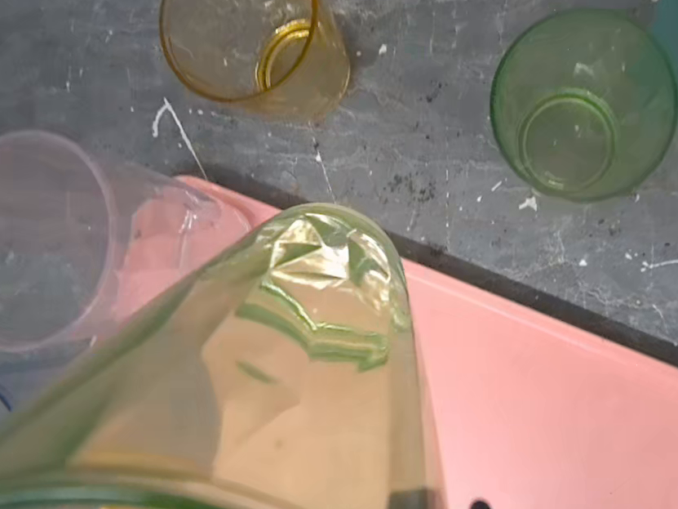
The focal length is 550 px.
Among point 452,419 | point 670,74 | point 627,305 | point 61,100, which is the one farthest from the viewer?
point 61,100

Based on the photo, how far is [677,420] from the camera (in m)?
0.287

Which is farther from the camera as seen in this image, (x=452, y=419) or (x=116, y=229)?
(x=452, y=419)

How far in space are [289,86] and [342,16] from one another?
110mm

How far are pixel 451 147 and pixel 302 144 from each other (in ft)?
0.323

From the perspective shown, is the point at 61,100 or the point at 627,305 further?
the point at 61,100

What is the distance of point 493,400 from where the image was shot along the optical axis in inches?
12.69

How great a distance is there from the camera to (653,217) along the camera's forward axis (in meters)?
0.294

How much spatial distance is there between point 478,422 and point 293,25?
26.1 cm

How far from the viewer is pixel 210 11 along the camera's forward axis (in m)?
0.307

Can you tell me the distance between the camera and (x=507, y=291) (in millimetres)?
323

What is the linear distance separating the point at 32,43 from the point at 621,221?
1.387 feet

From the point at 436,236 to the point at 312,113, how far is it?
0.339 ft

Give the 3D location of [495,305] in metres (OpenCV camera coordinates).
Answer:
(0.094, 0.029, 0.319)

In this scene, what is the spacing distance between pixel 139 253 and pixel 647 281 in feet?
0.872

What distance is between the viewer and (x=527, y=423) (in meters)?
0.316

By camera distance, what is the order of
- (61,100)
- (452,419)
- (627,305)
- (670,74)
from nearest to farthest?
(670,74)
(627,305)
(452,419)
(61,100)

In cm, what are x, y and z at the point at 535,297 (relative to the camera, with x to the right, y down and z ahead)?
(11.9, 2.5, 31.7)

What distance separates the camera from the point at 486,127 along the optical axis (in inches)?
12.86

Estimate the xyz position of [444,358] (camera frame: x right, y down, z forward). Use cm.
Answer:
(6.5, 5.9, 33.2)

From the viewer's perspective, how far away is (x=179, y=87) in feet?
1.302

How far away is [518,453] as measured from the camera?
0.318 m
